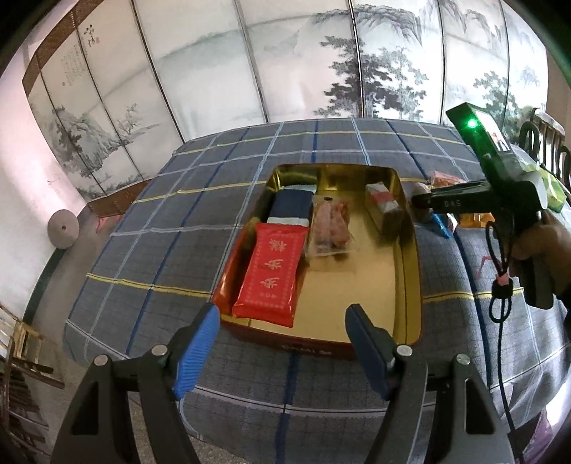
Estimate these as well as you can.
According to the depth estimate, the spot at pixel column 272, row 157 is 0.437m from the camera.
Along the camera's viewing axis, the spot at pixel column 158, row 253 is 0.310m out.
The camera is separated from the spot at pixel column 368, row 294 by 0.210m.
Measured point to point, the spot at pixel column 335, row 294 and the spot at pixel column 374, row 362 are 0.150m apart.
